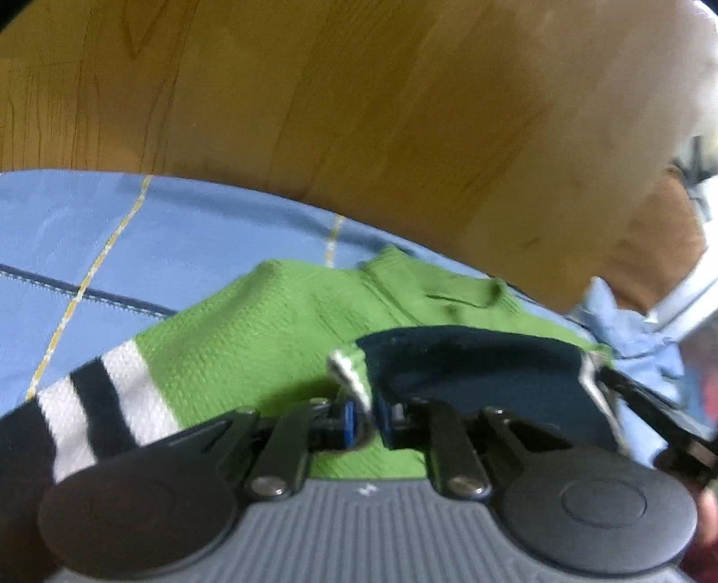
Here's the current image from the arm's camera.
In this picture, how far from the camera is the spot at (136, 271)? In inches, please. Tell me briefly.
The z-distance from the camera to the spot at (136, 271) is 6.1 inches.
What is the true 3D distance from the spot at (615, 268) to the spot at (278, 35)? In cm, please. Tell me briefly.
As the crow flies, the spot at (615, 268) to the spot at (278, 35) is 42.8 centimetres.
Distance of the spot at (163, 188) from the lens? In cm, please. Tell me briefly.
The distance from the camera to the spot at (163, 188) is 19.6 centimetres.
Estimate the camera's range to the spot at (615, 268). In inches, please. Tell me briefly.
From where the picture was taken, the spot at (615, 268) is about 13.2 inches away.
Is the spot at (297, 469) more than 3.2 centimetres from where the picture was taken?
Yep
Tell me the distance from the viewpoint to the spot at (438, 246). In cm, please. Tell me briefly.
The spot at (438, 246) sits 29.3 centimetres from the camera.
